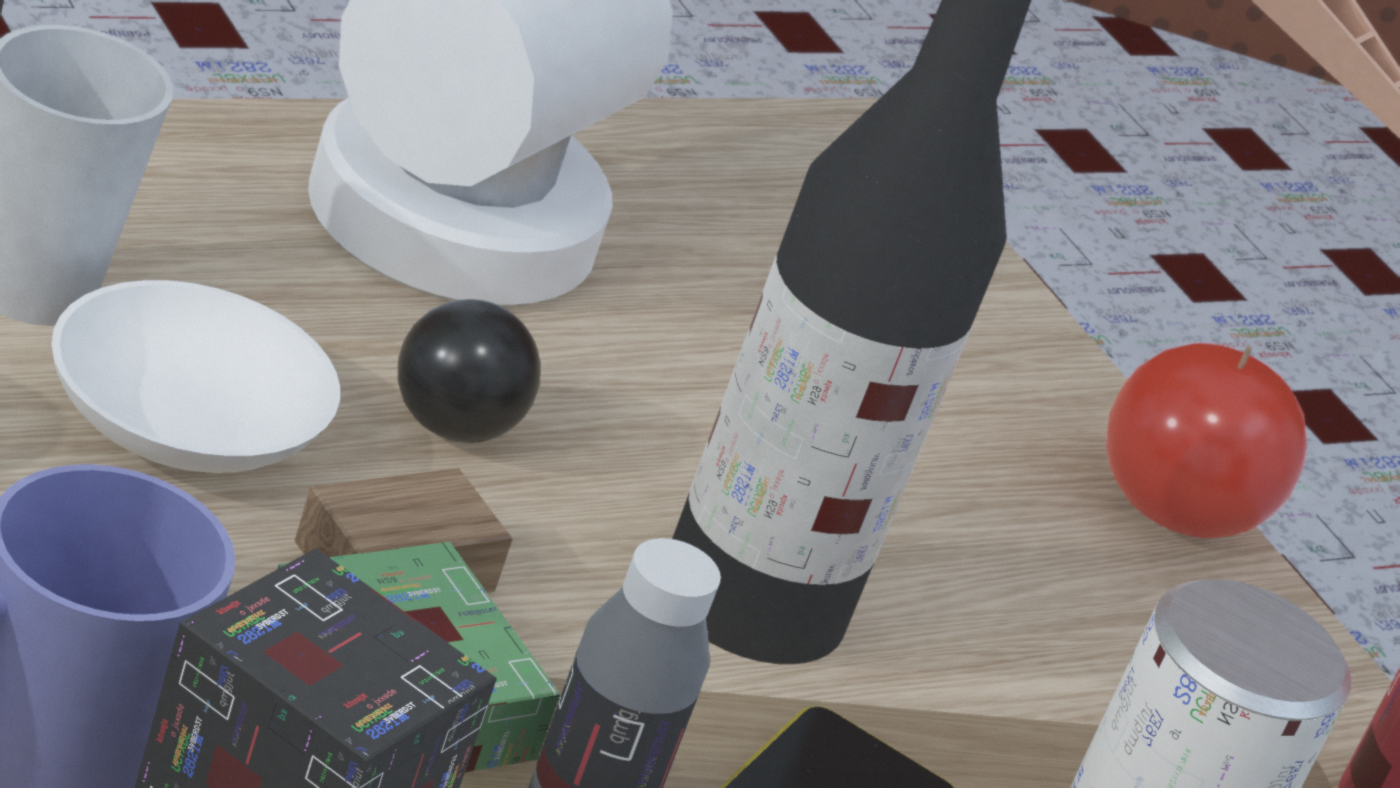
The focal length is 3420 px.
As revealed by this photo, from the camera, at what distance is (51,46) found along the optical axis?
1.324m

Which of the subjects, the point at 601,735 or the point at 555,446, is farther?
the point at 555,446

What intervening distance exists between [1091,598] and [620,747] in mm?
313

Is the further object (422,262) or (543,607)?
(422,262)

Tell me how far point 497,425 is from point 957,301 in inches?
8.34

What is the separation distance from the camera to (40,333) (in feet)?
4.368

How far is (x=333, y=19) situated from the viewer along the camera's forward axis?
9.911 ft

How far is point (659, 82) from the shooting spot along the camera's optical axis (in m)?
3.105

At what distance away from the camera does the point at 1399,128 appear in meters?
1.204

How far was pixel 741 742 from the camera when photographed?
125.2cm

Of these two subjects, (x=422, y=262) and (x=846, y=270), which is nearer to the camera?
(x=846, y=270)

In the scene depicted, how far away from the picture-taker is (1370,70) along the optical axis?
119.8 cm

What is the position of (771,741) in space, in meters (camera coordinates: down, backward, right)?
(0.127, -1.245, 0.026)

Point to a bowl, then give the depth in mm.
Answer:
[194,375], 1332 mm

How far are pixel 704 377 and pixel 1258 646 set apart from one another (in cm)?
32.7

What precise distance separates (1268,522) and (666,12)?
1.458 meters

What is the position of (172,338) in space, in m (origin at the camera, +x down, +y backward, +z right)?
(-0.022, -1.337, -0.206)

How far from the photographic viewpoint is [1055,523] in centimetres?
143.5

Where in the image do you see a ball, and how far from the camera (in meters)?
(469, 370), 1.318 meters
